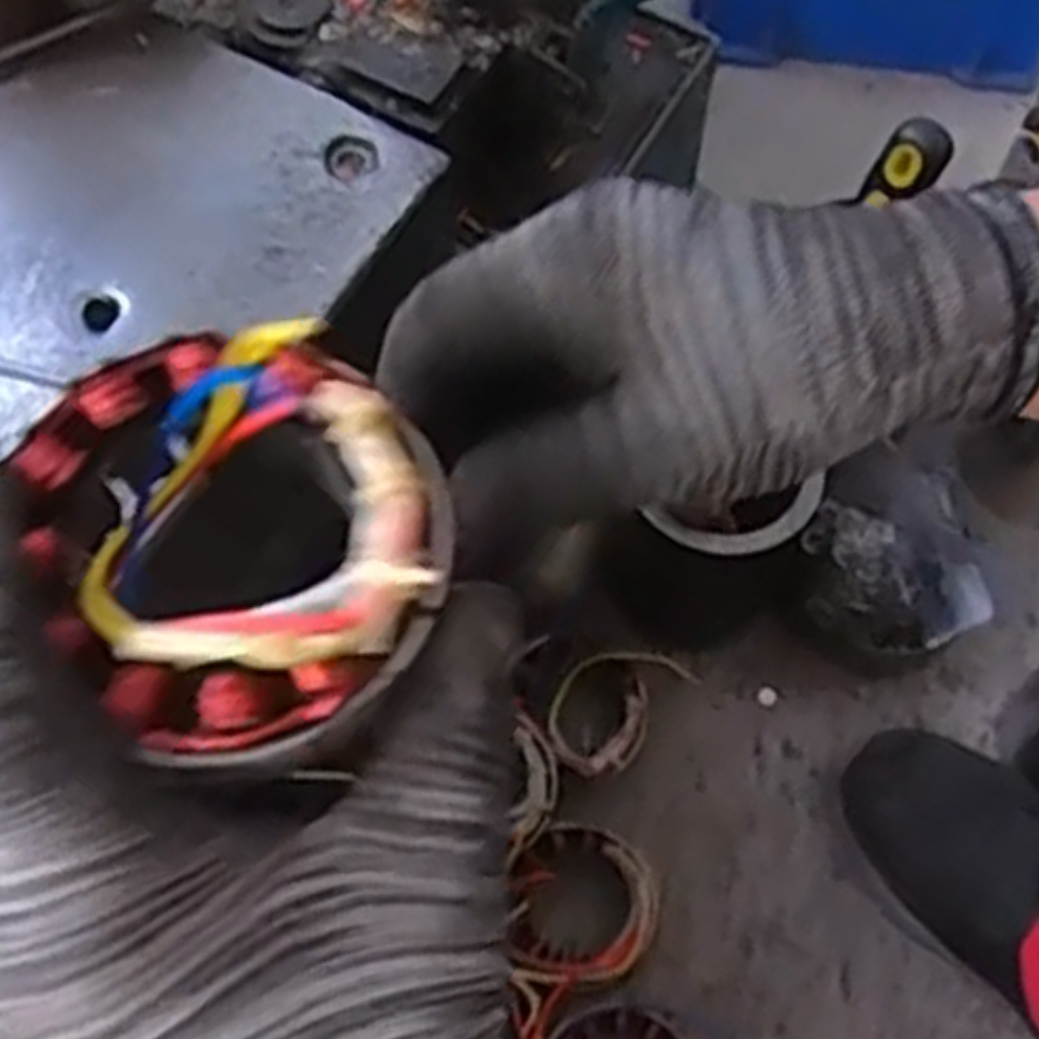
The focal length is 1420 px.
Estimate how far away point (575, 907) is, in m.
0.768
